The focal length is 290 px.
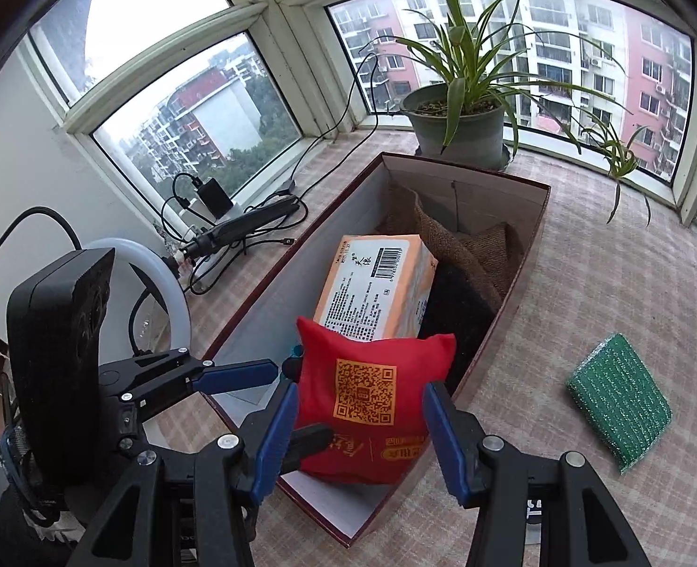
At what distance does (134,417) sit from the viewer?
105 mm

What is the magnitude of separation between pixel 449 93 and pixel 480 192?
105mm

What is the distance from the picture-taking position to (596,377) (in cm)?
17.1

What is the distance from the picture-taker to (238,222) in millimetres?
399

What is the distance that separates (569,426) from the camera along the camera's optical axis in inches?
6.78

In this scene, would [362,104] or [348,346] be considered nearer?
[348,346]

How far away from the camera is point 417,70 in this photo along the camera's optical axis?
0.421m

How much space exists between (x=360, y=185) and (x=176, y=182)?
0.329 m

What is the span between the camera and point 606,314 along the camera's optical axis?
20.9cm

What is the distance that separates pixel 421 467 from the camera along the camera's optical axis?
151 millimetres

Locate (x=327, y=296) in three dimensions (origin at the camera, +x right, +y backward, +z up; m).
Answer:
(-0.018, -0.249, -0.011)

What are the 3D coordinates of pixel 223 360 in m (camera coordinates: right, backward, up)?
(-0.112, -0.235, -0.066)

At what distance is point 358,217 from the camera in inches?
12.21

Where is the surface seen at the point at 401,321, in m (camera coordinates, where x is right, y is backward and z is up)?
(0.038, -0.207, -0.027)

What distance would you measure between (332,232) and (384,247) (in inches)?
2.90

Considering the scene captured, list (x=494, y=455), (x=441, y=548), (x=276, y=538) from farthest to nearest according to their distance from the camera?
(x=276, y=538)
(x=441, y=548)
(x=494, y=455)

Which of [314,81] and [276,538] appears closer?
[276,538]

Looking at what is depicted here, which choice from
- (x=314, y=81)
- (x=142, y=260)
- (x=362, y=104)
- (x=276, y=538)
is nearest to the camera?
(x=276, y=538)

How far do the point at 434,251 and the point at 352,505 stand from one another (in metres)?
0.218

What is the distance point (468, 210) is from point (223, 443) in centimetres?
29.9

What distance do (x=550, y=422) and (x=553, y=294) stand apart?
131 mm

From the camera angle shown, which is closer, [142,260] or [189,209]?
[142,260]

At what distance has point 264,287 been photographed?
0.814 feet
